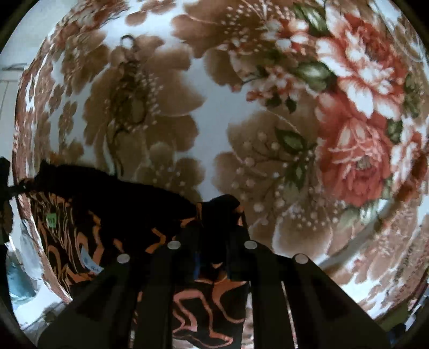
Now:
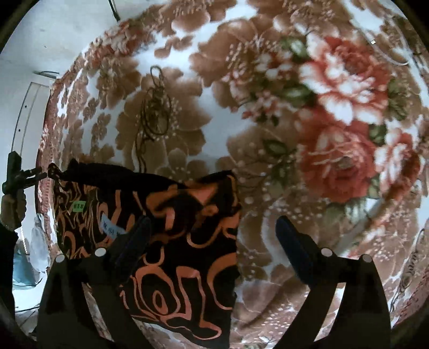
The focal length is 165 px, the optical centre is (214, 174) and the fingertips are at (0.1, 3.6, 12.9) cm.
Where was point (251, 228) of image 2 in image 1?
[260, 238]
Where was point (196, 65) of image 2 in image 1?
[181, 29]
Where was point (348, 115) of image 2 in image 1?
[369, 107]
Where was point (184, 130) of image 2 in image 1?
[168, 116]
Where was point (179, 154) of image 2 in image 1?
[163, 149]
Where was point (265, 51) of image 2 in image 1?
[274, 17]
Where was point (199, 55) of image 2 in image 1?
[185, 18]
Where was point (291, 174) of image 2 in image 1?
[309, 174]
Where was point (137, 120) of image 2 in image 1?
[107, 106]
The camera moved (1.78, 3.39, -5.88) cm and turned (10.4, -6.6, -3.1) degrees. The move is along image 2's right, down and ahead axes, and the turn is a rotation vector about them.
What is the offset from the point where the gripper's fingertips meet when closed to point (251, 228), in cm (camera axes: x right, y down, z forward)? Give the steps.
In image 1: (260, 238)
Lens distortion: small
With the camera's turn undone = (260, 238) rotated by (-10.4, 6.6, 3.1) degrees = (282, 283)
Parallax in y = 283 - 228 = 55 px
Pixels from centre = 283 - 174 = 109 px
Depth = (focal length · move down - pixels from centre · move ahead) / parallax = (165 · 3.39 - 109 · (-5.88)) / 55 = (559.35 - (-640.92)) / 55 = 1200.27 / 55 = 21.8 cm
Right of the camera ≈ 5.1 cm
Down from the camera ≈ 7.6 cm
From the fingertips = (right, down, depth) - fingertips = (5.1, 7.6, 21.8) - (0.1, 3.6, 12.9) = (5.0, 4.0, 8.9) cm
Between the fingers? no
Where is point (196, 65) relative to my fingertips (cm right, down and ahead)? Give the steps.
In image 1: (181, 29)
Lens distortion: too large to triangulate
Estimated depth ≈ 24.0 cm
Right of the camera ≈ -3.1 cm
Down from the camera ≈ -18.9 cm
From the fingertips = (right, down, depth) - fingertips = (-3.1, -18.9, 24.0) - (0.1, 3.6, 12.9) = (-3.2, -22.5, 11.1) cm
Between the fingers? no
